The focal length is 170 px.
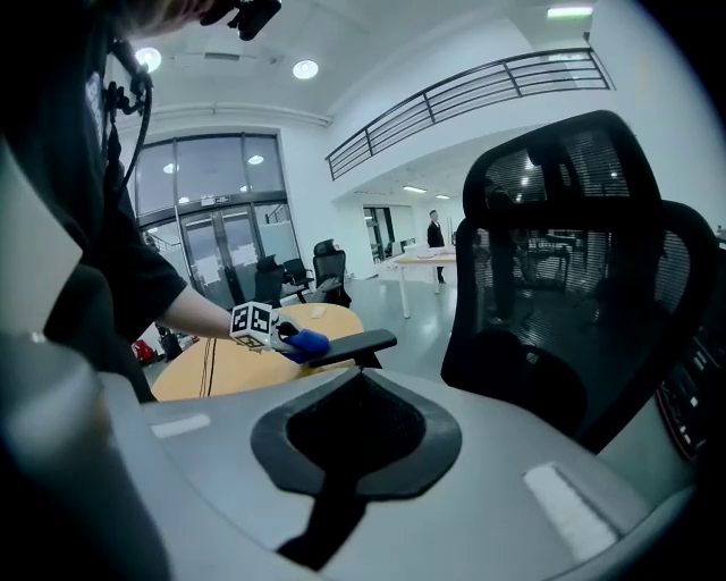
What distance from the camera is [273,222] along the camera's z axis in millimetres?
3873

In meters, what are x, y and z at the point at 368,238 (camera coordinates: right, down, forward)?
(0.183, -1.458, 5.481)

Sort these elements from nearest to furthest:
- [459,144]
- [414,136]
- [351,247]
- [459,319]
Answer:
[459,319] → [459,144] → [414,136] → [351,247]

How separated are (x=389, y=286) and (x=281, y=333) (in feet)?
11.40

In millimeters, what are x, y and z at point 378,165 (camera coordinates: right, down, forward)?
(337, -2525, 3230)

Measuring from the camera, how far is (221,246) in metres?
3.08

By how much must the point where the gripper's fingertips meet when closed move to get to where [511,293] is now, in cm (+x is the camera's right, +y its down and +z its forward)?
(30.0, -3.4, 17.0)

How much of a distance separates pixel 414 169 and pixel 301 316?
3.71 meters

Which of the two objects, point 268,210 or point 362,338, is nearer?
point 362,338

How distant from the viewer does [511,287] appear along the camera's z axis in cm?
27.6

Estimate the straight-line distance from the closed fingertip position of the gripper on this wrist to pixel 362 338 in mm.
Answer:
376

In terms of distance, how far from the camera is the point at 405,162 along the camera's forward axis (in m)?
2.80

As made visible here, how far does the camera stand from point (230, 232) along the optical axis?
317.8cm

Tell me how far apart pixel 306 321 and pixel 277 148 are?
5.02 metres

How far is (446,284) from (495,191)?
3.23 meters

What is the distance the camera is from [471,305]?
0.38 meters

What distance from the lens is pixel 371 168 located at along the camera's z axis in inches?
133.01

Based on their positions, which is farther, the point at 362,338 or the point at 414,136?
the point at 414,136

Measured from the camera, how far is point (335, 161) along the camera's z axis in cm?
407.2

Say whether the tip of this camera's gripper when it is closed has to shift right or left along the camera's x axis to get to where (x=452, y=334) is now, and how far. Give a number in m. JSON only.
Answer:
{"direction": "right", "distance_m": 0.257}

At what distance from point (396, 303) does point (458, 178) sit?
13.261 feet

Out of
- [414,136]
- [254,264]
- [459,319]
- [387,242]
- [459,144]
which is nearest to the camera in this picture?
[459,319]

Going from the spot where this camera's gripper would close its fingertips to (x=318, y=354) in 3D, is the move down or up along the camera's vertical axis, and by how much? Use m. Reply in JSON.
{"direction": "down", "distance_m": 0.133}

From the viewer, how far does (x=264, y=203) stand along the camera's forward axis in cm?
363.8

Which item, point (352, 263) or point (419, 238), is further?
point (419, 238)

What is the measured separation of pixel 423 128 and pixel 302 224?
3326 millimetres

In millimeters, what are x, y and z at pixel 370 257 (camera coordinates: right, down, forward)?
(259, -875, 5586)
